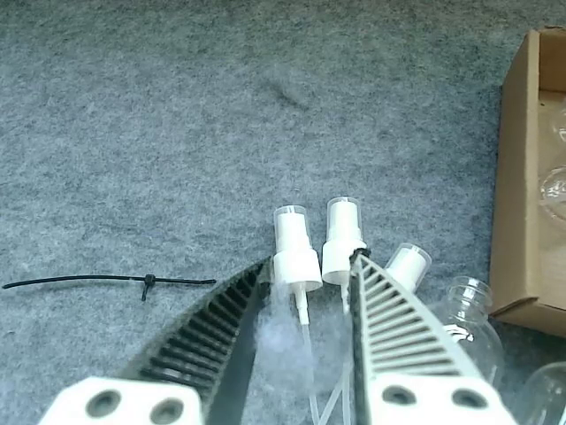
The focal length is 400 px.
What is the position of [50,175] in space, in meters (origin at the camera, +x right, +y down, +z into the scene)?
(-0.139, -0.022, 0.240)

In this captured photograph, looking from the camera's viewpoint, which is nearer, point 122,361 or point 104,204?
point 122,361

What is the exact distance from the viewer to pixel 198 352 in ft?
0.30

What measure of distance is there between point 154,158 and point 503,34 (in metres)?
0.24

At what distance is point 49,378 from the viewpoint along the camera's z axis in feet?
0.63

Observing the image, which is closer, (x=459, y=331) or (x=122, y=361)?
(x=459, y=331)

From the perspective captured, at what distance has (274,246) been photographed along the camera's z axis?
213 millimetres

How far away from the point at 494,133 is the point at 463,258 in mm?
82

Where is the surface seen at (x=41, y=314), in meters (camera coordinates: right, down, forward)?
(-0.123, 0.053, 0.205)

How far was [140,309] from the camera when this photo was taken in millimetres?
203

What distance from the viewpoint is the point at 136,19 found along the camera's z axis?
0.29 m

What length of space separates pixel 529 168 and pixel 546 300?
59 millimetres

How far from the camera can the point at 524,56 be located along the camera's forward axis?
212 mm

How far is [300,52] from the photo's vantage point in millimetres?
270

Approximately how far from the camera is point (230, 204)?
225 millimetres

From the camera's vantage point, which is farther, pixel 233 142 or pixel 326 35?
pixel 326 35

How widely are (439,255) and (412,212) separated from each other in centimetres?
2.7
